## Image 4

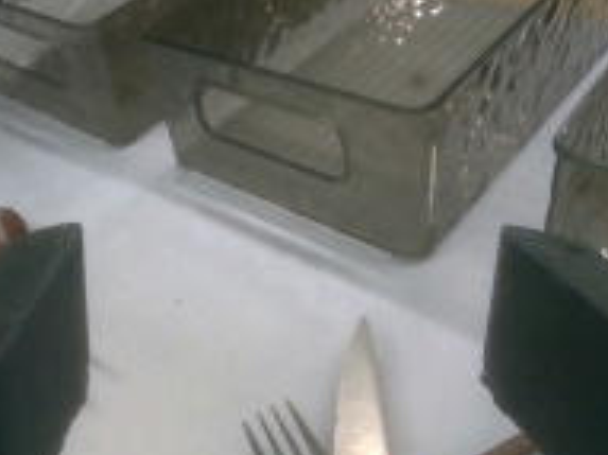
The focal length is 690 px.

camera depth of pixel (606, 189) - 22.1 cm.
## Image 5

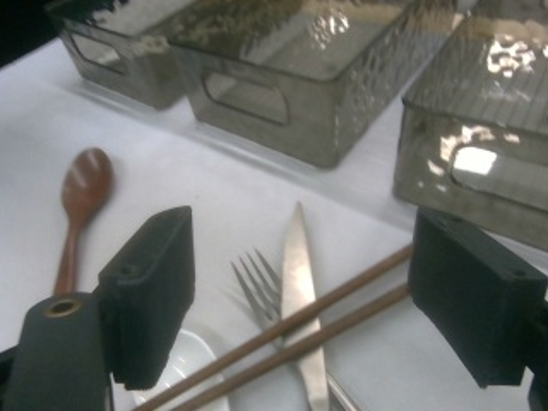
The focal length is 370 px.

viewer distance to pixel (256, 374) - 18.4 cm.
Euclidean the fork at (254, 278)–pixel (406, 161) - 11.8 cm.
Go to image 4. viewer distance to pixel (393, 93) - 39.8 cm.
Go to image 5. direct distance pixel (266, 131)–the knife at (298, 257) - 11.5 cm.
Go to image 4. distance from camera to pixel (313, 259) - 30.7 cm.
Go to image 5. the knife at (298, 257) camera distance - 22.3 cm.
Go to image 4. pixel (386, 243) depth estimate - 30.0 cm.
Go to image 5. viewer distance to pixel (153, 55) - 32.9 cm.
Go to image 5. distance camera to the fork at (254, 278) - 23.2 cm.
